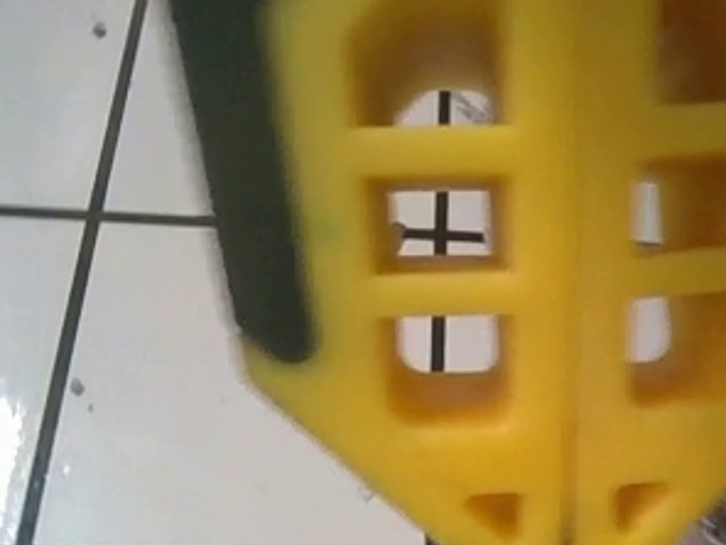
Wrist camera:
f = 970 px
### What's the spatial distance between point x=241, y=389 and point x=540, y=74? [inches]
My estimate is 8.4in.

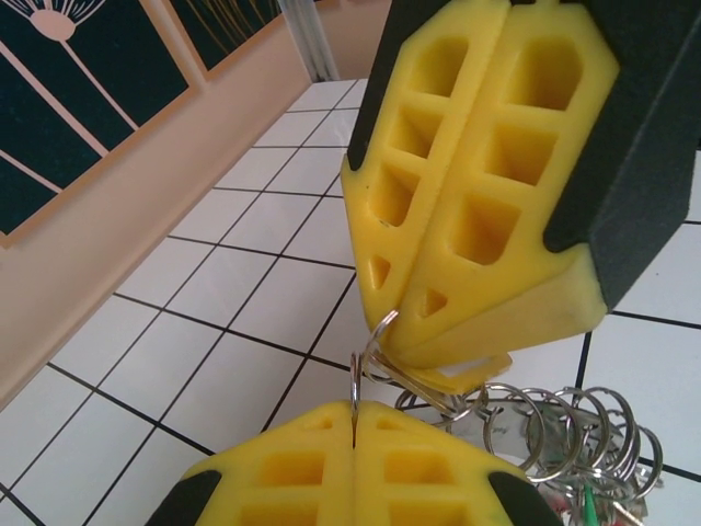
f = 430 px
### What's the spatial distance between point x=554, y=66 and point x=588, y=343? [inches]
My estimate is 11.0in.

